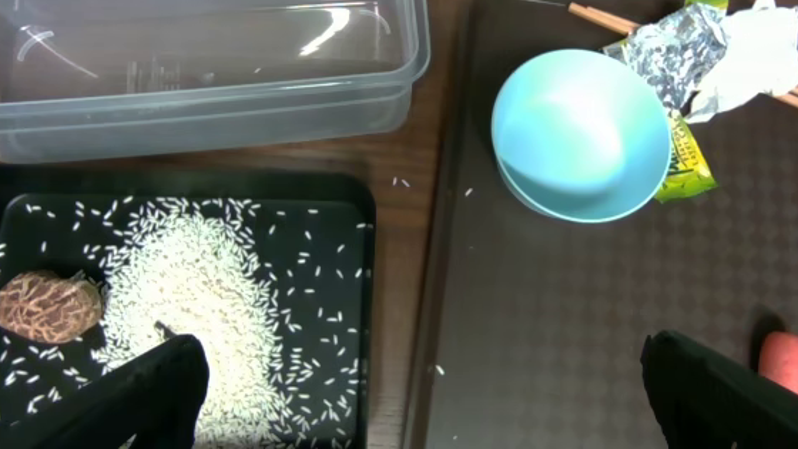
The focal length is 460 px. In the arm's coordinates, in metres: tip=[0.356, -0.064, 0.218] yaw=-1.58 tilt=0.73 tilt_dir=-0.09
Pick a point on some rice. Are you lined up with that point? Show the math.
Rice: at (201, 291)
Where the gripper would land if lowered vertically: (400, 333)
Offset right in the picture ≈ -0.135 m
Offset up in the picture ≈ 0.026 m
Picture right, in the arm's axes = (cos(yaw), sin(yaw)) = (cos(-1.58), sin(-1.58)) = (-0.009, -1.000)
Picture up, in the arm's axes = (-sin(yaw), cos(yaw)) = (1.000, -0.009)
Move = offset right × picture right + offset up × picture up = -0.135 × (-0.009, -1.000) + 0.026 × (1.000, -0.009) = (0.027, 0.135) m
New position = tip + move = (0.356, -0.064) + (0.027, 0.135) = (0.383, 0.071) m
Distance to move = √(0.027² + 0.135²) = 0.138 m
Lined up (within 0.02 m)? 0.138 ≥ 0.02, so no
